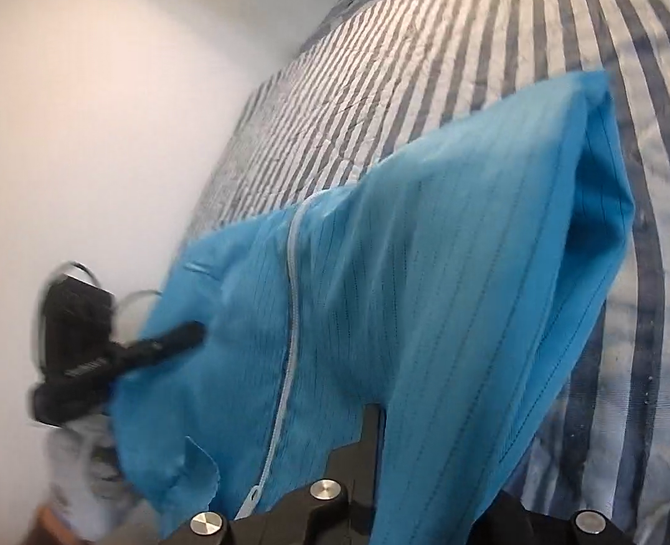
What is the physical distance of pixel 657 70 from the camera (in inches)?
5.70

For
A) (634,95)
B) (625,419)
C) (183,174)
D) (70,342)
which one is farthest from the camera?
(183,174)

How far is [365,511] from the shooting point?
7.0cm

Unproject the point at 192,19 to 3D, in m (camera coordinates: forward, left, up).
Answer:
(0.708, 0.343, 0.586)

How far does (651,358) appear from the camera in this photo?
0.11 meters

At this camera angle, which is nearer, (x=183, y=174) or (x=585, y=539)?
(x=585, y=539)

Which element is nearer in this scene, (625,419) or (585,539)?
(585,539)

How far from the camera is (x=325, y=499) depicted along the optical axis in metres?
0.07

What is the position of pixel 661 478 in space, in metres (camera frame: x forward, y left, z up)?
(0.085, -0.115, -0.071)

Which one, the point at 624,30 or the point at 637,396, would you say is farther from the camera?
the point at 624,30

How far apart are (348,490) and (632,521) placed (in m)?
0.11

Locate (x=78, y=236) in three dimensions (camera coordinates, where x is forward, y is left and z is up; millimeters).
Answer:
(571, 454, 73)

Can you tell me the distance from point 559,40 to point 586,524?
0.31 meters

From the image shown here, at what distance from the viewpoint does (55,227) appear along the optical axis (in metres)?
0.54

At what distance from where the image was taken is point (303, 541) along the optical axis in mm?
60

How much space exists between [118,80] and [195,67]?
17.6 cm

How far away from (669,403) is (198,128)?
2.720 ft

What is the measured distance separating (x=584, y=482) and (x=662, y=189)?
0.438 feet

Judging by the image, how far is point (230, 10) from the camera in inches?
30.31

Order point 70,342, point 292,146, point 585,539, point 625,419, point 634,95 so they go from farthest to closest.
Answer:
1. point 292,146
2. point 70,342
3. point 634,95
4. point 625,419
5. point 585,539

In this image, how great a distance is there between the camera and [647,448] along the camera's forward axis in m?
0.10

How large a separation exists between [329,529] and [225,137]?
0.81 meters

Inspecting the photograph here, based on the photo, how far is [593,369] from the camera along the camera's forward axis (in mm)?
127
